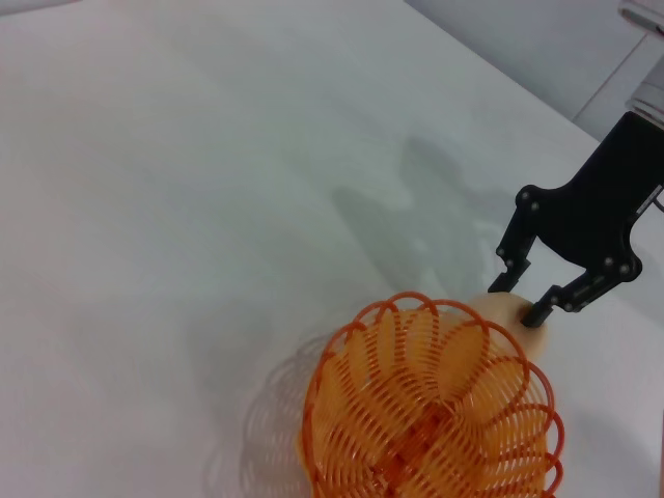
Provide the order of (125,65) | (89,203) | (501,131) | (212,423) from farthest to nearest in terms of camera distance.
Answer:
(501,131), (125,65), (89,203), (212,423)

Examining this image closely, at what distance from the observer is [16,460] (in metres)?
0.260

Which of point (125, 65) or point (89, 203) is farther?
point (125, 65)

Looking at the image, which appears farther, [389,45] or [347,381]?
[389,45]

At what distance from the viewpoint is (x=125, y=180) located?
1.287 feet

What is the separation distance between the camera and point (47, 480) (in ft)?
0.853

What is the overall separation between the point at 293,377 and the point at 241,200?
5.33 inches

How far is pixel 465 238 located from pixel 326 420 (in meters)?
0.252

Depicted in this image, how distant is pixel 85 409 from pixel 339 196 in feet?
0.829

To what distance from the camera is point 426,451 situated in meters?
0.328

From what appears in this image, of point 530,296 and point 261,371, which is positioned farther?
point 530,296

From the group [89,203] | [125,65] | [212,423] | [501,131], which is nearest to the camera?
[212,423]

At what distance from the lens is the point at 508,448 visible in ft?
1.131

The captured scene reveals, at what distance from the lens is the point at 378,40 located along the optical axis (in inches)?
27.93

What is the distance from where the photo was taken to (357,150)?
1.750 feet

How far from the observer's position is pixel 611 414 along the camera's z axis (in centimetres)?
44.5

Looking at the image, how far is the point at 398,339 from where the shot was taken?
13.97 inches

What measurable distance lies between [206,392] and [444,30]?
68.1 cm

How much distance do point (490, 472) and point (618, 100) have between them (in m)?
0.598

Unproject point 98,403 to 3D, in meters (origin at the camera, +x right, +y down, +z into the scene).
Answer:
(-0.104, 0.069, 0.291)

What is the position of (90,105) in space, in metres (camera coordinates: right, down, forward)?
(-0.156, -0.098, 0.424)

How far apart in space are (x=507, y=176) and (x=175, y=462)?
44.4 cm

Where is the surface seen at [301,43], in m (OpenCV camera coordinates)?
(-0.023, -0.205, 0.622)
